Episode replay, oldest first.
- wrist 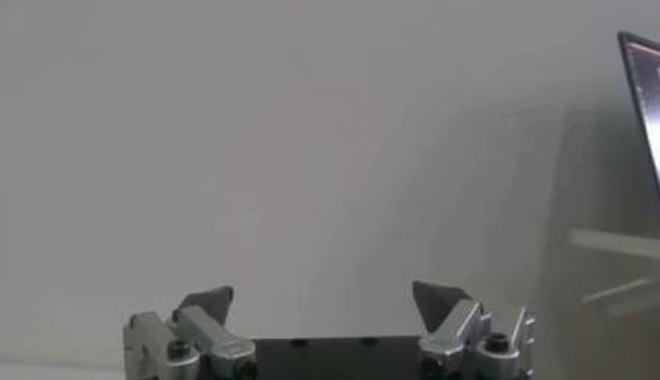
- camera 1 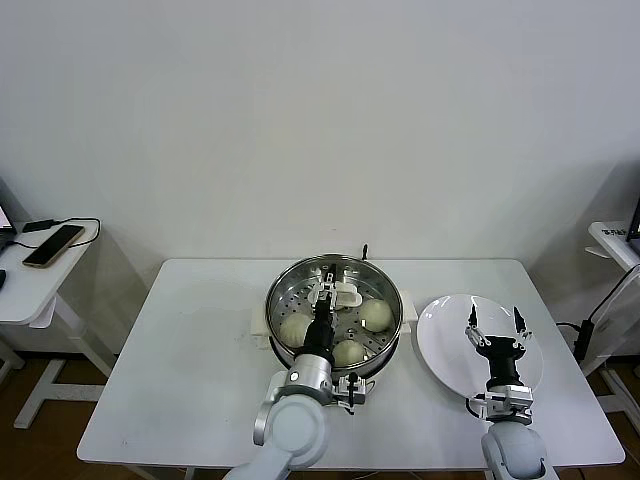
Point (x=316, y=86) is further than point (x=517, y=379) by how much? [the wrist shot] About 43.1 centimeters
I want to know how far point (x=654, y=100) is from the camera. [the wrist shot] About 61.3 centimeters
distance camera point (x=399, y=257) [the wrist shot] About 62.0 centimeters
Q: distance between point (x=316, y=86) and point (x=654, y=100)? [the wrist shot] About 41.8 centimeters
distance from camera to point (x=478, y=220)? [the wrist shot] About 66.5 centimeters
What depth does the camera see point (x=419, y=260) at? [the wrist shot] About 63.1 centimeters
